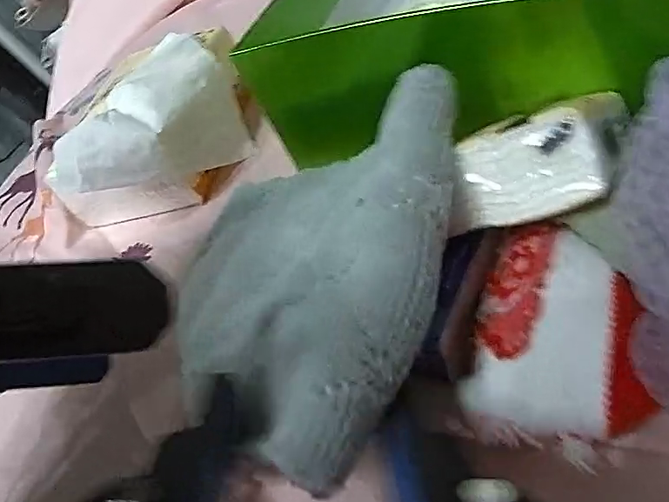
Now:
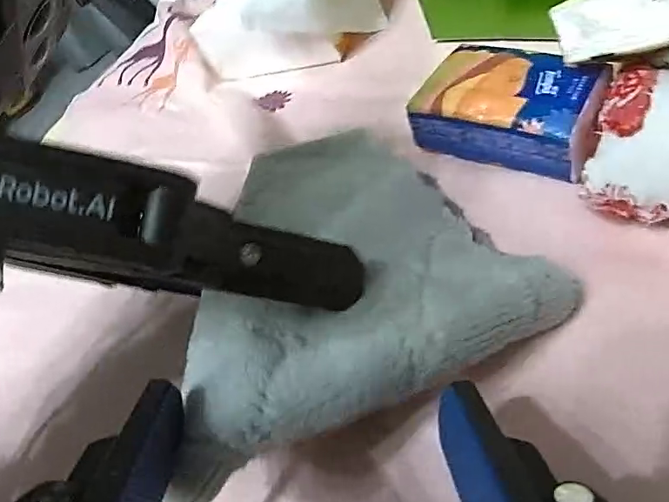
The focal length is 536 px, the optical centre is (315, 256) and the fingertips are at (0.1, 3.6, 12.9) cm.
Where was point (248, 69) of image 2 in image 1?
[109, 215]
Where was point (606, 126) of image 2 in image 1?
[484, 341]
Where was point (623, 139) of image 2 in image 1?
[505, 363]
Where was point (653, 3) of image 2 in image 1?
[547, 158]
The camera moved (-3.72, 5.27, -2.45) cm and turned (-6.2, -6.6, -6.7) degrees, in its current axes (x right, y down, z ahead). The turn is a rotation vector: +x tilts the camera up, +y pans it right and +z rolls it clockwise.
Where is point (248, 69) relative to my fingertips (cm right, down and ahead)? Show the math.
Match in image 1: (109, 215)
Lens distortion: too large to triangulate
Depth by eye ≈ 32.8 cm
Right of the camera ≈ -4.3 cm
Down from the camera ≈ -12.1 cm
Offset = (right, down, depth) - fingertips = (-4.3, -12.1, 32.8) - (0.1, 3.6, 12.9) = (-4.4, -15.7, 19.9) cm
Is that point where the fingertips would close? no
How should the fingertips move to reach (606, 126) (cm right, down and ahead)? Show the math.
Match in image 1: (484, 341)
Lens distortion: too large to triangulate
Depth by eye ≈ 14.5 cm
Right of the camera ≈ 9.0 cm
Down from the camera ≈ -4.0 cm
Offset = (right, down, depth) - fingertips = (9.0, -4.0, 14.5) - (0.1, 3.6, 12.9) = (8.9, -7.6, 1.6) cm
Is that point where the fingertips would close? no
